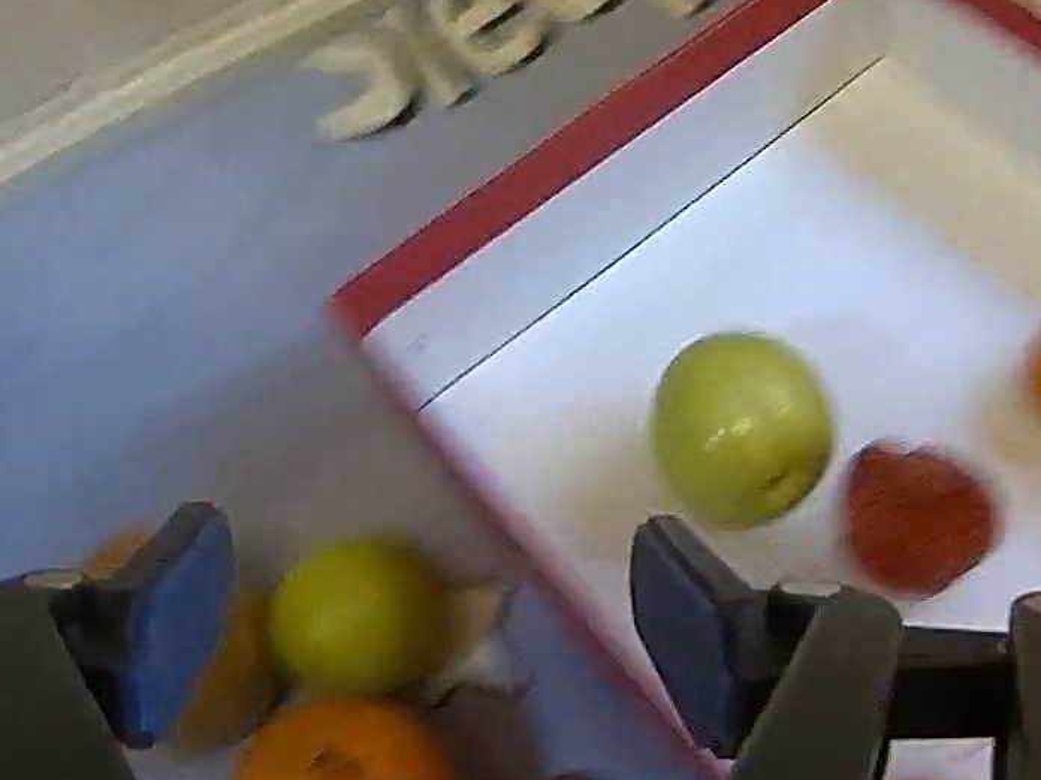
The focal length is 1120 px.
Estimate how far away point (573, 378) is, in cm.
34.8
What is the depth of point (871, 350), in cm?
32.6
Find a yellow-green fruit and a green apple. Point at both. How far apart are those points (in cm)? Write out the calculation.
Yellow-green fruit: at (358, 616), depth ≈ 28.5 cm
Green apple: at (742, 426), depth ≈ 26.8 cm
Offset in the image plane ≈ 11.0 cm
Depth offset = 28.5 - 26.8 = 1.7 cm
Straight-line distance = sqrt(offset in the image plane^2 + depth offset^2) = sqrt(11.0^2 + 1.7^2) = 11.1 cm
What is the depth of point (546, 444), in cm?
33.7
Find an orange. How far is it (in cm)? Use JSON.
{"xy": [346, 770], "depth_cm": 24.7}
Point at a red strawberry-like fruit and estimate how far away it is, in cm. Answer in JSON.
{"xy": [916, 519], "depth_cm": 25.8}
